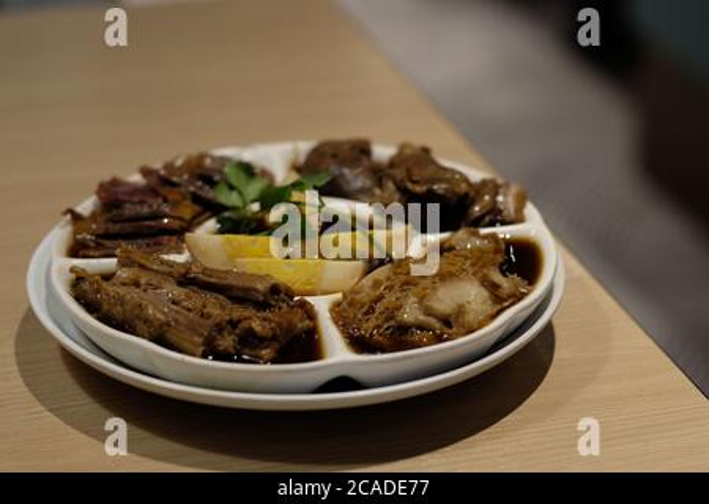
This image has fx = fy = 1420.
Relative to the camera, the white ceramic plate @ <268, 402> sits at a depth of 636 mm.
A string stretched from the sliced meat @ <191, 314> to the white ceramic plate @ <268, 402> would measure 61 mm.
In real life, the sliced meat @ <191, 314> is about 114 mm long.
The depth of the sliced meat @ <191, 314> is 665 mm.
